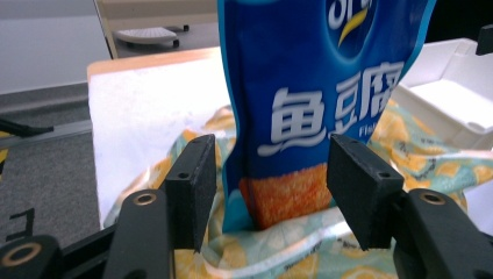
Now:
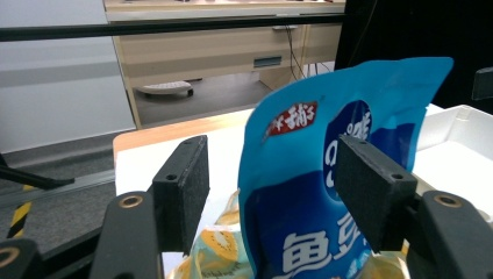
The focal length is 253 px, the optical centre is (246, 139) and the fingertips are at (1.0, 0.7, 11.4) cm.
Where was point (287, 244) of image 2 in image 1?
[277, 103]
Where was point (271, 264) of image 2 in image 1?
[257, 127]
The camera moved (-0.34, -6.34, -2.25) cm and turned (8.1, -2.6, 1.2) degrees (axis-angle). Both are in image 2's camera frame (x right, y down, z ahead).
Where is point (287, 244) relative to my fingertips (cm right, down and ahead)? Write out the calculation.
Match in image 1: (277, 103)
Lens distortion: small
With the camera's turn undone = (277, 103) rotated by (-8.1, 2.6, -1.2) degrees = (288, 138)
Disparity in y = 138 - 244 = -106 px
Pixels from centre = 138 - 139 = -1 px
Depth = (focal length * move down - pixels from centre * move ahead) / disparity = (253 * (-6.34) - (-1) * (-2.25)) / (-106) = (-1604.02 - 2.25) / (-106) = -1606.27 / (-106) = 15.2 cm
Right of the camera = (x - centre x) * depth / focal length = (287 - 246) * 15.2 / 253 = 2.5 cm
Down from the camera = (y - centre y) * depth / focal length = (244 - 139) * 15.2 / 253 = 6.3 cm
Offset = (right, down, depth) - fingertips = (2.5, 6.3, 15.2) - (1.0, 0.7, 11.4) = (1.5, 5.6, 3.8) cm
Between the fingers? no
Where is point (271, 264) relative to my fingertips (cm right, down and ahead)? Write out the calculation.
Match in image 1: (257, 127)
Lens distortion: small
With the camera's turn undone = (257, 127) rotated by (-8.1, 2.6, -1.2) degrees = (269, 163)
Disparity in y = 163 - 264 = -101 px
Pixels from centre = 163 - 139 = 24 px
Depth = (focal length * move down - pixels from centre * move ahead) / disparity = (253 * (-6.34) - 24 * (-2.25)) / (-101) = (-1604.02 - (-54)) / (-101) = -1550.02 / (-101) = 15.3 cm
Right of the camera = (x - centre x) * depth / focal length = (271 - 246) * 15.3 / 253 = 1.5 cm
Down from the camera = (y - centre y) * depth / focal length = (264 - 139) * 15.3 / 253 = 7.6 cm
Offset = (right, down, depth) - fingertips = (1.5, 7.6, 15.3) - (1.0, 0.7, 11.4) = (0.5, 6.9, 3.9) cm
Between the fingers? no
